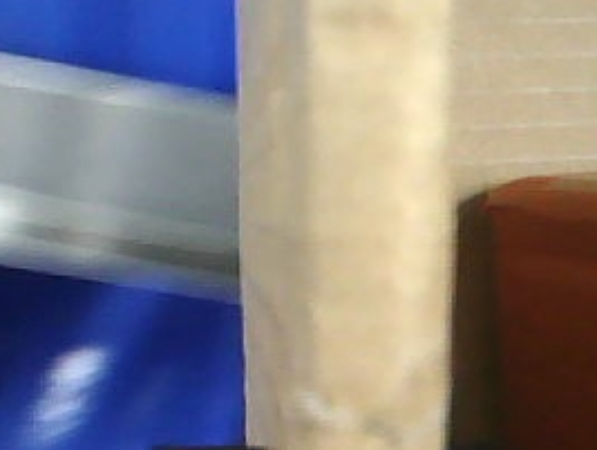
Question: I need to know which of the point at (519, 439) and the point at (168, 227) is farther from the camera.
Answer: the point at (168, 227)

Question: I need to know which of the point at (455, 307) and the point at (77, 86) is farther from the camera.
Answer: the point at (77, 86)

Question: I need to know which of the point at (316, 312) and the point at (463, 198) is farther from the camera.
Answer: the point at (463, 198)

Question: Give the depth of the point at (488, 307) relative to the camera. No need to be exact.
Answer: 243 mm

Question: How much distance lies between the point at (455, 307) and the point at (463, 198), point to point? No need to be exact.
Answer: 27 mm

